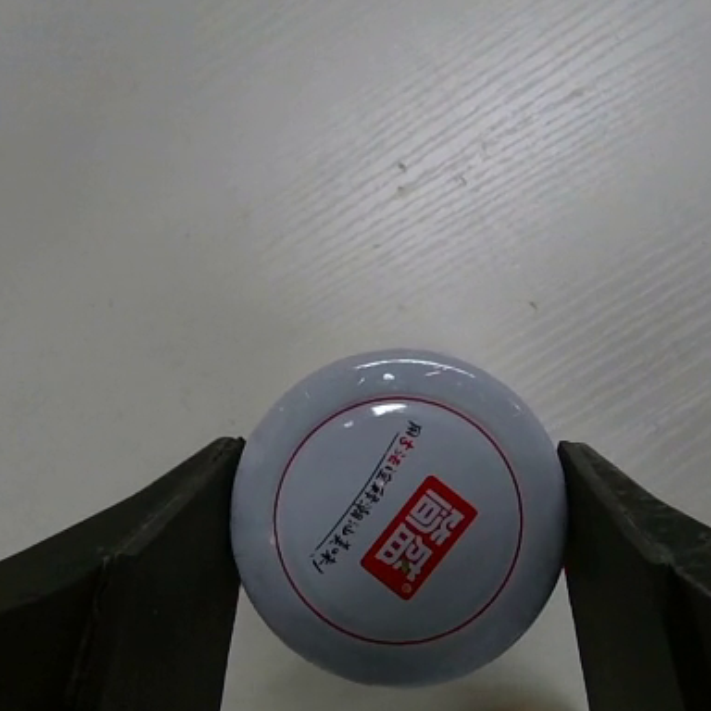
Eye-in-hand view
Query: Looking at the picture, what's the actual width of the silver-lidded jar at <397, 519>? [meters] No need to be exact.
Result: approximately 0.06 meters
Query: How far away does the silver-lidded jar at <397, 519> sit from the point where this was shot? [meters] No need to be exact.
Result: approximately 0.12 meters
